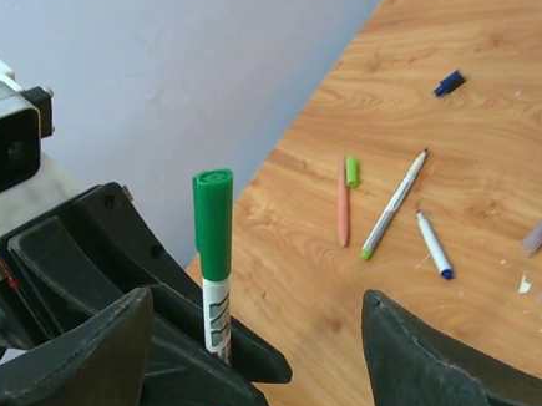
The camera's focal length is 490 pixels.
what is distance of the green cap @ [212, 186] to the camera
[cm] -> Around 14.9 centimetres.
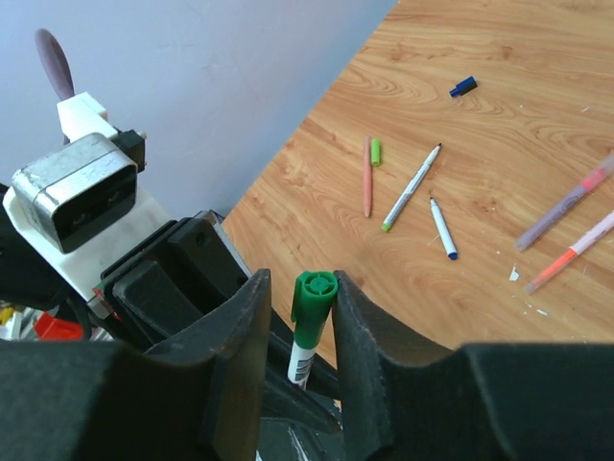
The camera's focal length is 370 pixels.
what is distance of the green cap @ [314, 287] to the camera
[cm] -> Around 12.7 centimetres.
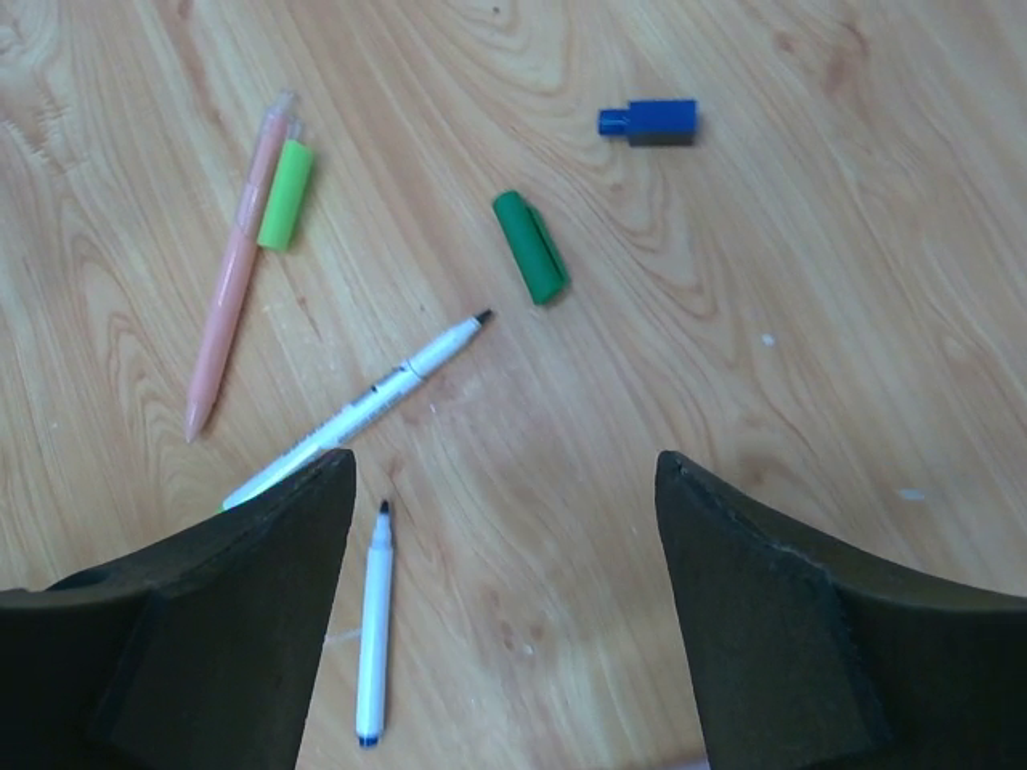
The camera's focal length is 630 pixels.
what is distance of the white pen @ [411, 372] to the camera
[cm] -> Around 22.7 centimetres.
